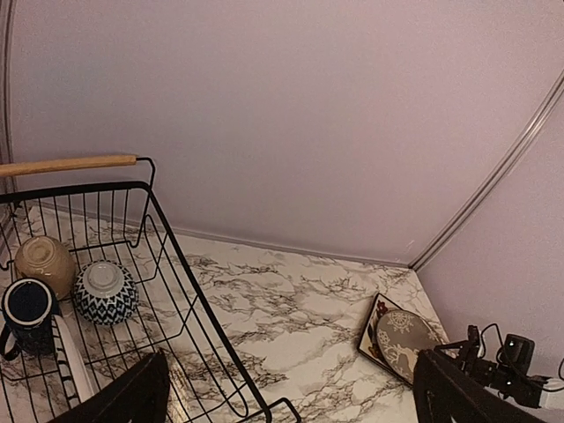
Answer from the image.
Prompt: From the camera's perspective, if the gripper moves sideways to knock the navy mug @ [36, 306] aside, is the gripper side farthest from the navy mug @ [36, 306] its right or left?
Response: right

Prompt: Would it be wrong to say the navy mug @ [36, 306] is in the right half of the picture?
Response: yes

